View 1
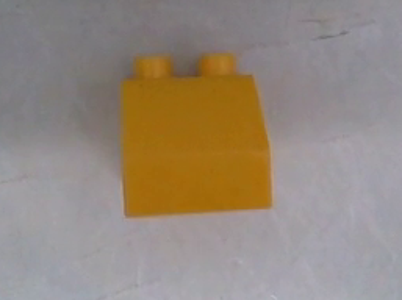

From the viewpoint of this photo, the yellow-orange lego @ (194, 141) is 13 centimetres away.
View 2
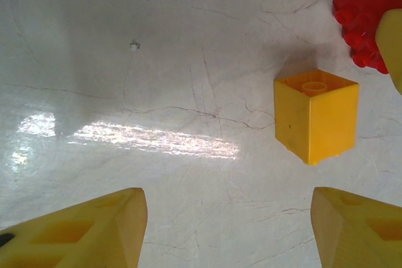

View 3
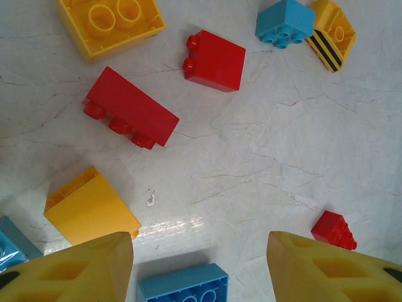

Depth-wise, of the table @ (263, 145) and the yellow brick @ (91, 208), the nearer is the yellow brick.
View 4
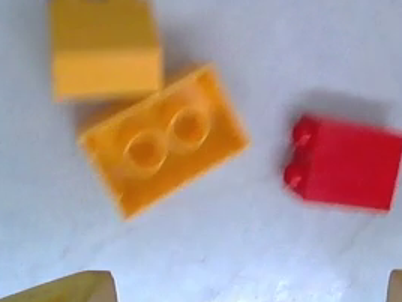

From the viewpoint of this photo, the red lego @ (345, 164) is 22 centimetres away.
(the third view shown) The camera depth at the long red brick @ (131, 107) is 13 centimetres.
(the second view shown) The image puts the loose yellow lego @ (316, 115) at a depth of 14 centimetres.
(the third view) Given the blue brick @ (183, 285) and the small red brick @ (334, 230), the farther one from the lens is the small red brick.
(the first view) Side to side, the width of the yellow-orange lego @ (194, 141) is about 3 centimetres.
